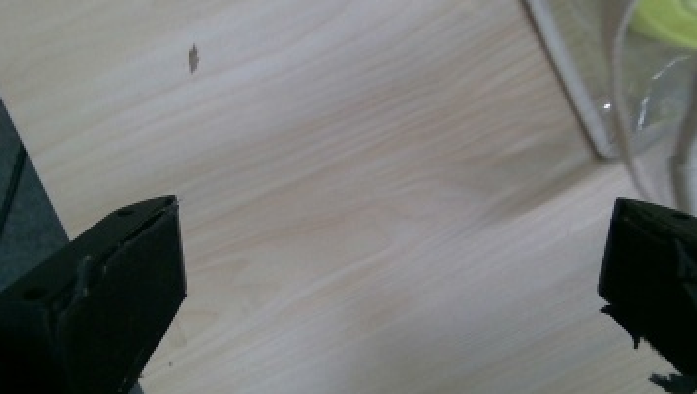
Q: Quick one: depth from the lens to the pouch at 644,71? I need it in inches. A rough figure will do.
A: Depth: 10 inches.
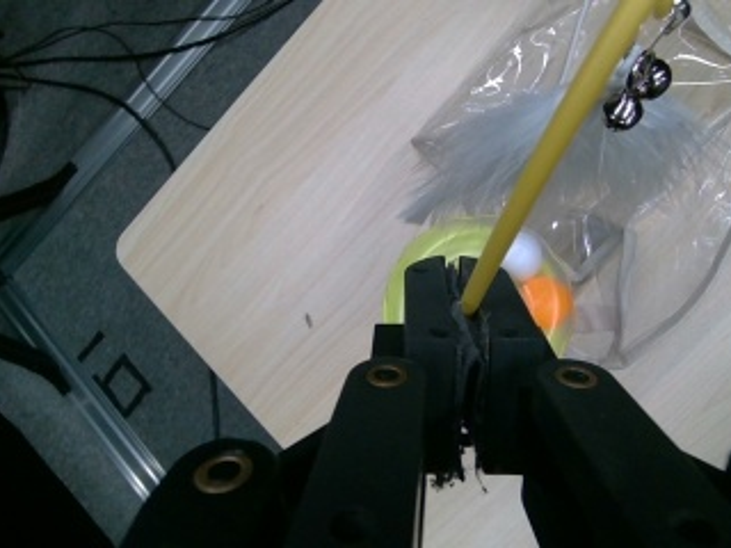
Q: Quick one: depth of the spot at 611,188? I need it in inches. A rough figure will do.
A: Depth: 17 inches.
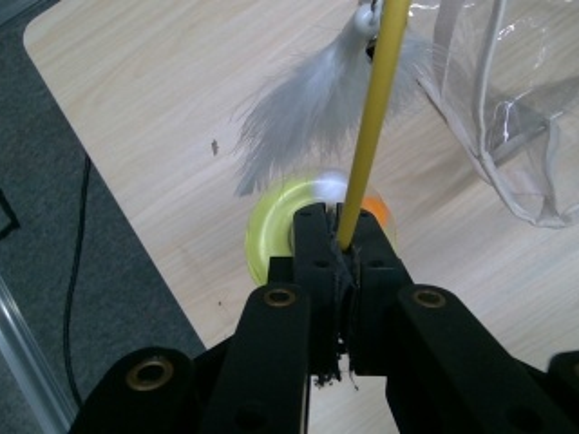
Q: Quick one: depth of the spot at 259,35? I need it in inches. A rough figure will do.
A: Depth: 15 inches.
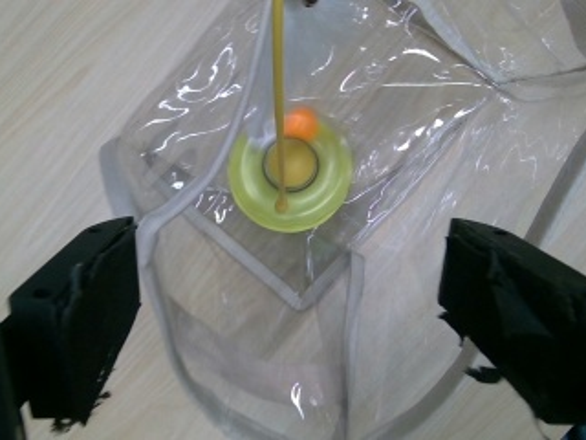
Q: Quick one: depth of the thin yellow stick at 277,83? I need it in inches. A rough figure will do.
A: Depth: 12 inches.
